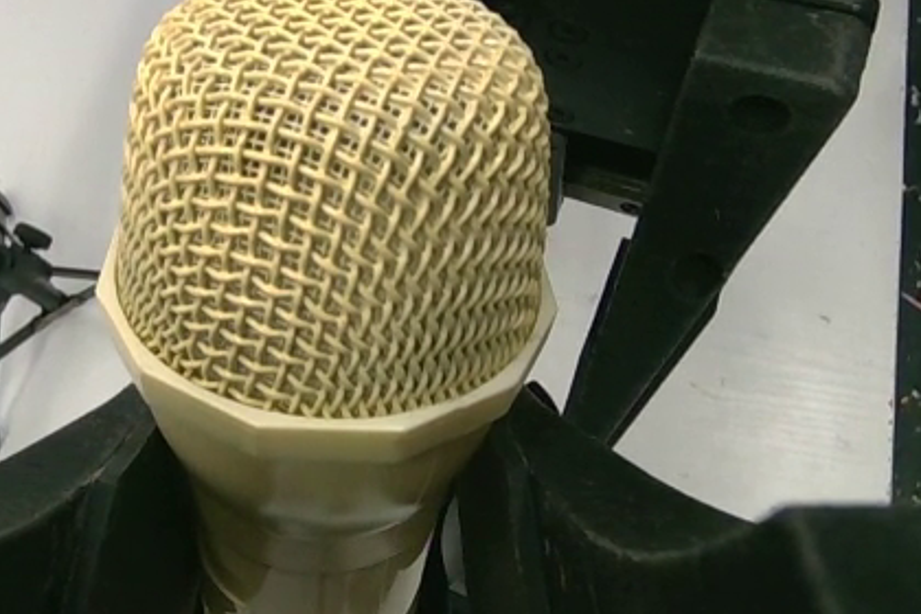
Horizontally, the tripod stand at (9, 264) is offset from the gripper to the left.
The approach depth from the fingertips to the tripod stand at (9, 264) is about 21.3 cm.
